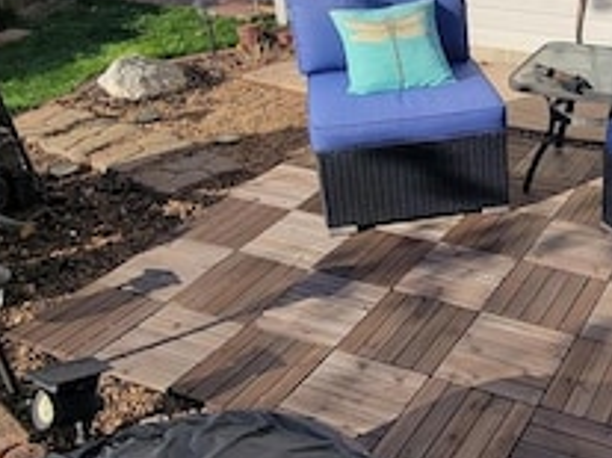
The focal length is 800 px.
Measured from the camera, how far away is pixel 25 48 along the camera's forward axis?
8.15 m

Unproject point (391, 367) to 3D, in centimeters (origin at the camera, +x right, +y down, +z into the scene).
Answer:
(36, 56, 331)

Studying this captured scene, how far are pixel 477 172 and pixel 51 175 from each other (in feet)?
8.55

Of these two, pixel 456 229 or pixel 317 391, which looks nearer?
pixel 317 391

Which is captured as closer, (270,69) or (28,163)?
(28,163)

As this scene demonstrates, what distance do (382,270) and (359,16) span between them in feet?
4.62

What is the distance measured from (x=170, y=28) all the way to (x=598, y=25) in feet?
13.9

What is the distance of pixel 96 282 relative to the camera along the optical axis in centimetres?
429

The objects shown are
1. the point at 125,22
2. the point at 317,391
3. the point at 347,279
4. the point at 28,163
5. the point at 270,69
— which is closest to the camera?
the point at 317,391

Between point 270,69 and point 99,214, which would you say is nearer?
point 99,214

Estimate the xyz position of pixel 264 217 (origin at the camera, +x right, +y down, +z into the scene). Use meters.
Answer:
(-0.18, -0.07, 4.60)

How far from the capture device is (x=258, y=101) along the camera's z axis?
6.24m

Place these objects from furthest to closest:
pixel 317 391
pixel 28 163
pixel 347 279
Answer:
pixel 28 163 > pixel 347 279 > pixel 317 391

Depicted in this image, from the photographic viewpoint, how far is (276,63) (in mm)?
7048

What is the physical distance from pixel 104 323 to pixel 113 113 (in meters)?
2.70

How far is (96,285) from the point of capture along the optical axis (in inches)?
168

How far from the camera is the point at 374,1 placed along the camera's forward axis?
449 cm

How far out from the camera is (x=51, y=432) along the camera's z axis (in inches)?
118

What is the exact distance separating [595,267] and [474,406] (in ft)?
3.60

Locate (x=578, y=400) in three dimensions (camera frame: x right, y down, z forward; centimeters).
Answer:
(103, 66, 293)

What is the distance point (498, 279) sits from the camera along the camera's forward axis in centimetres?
372

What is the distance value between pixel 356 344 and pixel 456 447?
0.76 metres

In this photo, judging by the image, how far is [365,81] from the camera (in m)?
4.29
